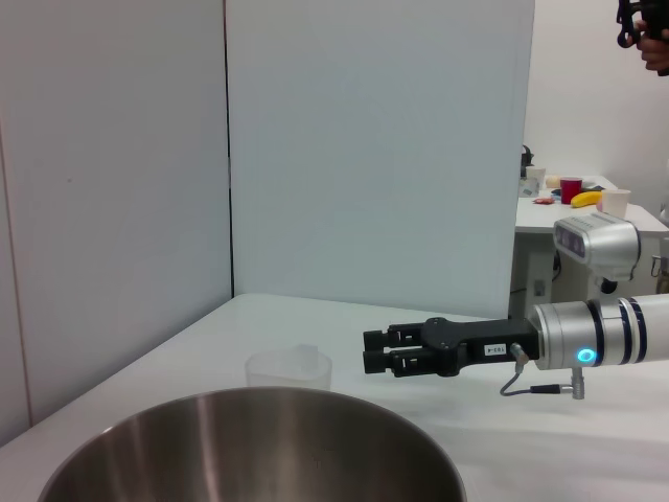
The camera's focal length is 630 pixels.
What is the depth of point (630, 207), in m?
2.003
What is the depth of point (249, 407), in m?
0.443
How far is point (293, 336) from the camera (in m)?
0.793
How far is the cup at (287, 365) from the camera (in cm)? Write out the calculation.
Physical size ≈ 7.1 cm
Edge pixels: (246, 363), (331, 368)
Apparent size = √((331 − 246)² + (368 − 363)²) = 85 px
Distance from the camera = focal length × physical size / apparent size = 630 × 7.1 / 85 = 52.6 cm
